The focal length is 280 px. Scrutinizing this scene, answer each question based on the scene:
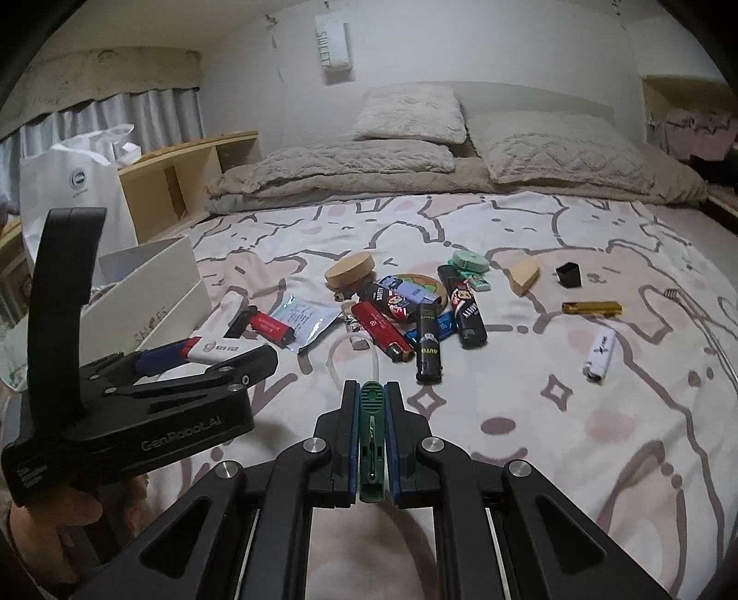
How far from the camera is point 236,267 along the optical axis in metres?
0.45

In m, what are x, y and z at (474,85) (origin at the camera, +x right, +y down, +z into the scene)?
(0.428, -0.961, 0.829)

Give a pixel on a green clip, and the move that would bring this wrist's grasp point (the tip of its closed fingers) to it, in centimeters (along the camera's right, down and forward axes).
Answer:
(371,434), offset (-0.1, 0.7, -2.9)

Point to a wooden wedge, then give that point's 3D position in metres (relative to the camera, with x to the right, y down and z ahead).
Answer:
(525, 277), at (0.180, -0.047, 0.297)

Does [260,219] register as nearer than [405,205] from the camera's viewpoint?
No

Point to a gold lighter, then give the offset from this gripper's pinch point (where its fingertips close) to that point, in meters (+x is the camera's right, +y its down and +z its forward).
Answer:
(593, 308), offset (0.238, -0.046, 0.109)

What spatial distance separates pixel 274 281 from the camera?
0.41m

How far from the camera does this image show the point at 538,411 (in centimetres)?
16.8

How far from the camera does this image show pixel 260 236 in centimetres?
59.2

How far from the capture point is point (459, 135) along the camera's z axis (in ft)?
2.54

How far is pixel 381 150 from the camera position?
0.77 m

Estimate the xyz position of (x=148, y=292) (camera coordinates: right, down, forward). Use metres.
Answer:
(-0.252, -0.029, 0.249)

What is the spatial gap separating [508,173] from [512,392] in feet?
2.40

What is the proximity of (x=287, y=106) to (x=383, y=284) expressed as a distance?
4.016 ft

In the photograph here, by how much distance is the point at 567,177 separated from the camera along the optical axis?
0.62 metres

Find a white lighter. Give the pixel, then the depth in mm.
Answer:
(600, 353), 189 mm

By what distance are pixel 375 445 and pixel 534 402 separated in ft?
0.46

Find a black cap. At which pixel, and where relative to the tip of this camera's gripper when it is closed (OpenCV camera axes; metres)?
[568,275], offset (0.241, -0.088, 0.157)

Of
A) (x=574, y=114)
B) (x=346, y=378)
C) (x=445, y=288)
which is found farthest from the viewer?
(x=574, y=114)

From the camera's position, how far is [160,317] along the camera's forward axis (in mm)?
271

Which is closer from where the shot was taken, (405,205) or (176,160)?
(405,205)

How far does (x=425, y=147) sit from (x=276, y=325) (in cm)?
77.1

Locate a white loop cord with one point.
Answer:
(355, 351)
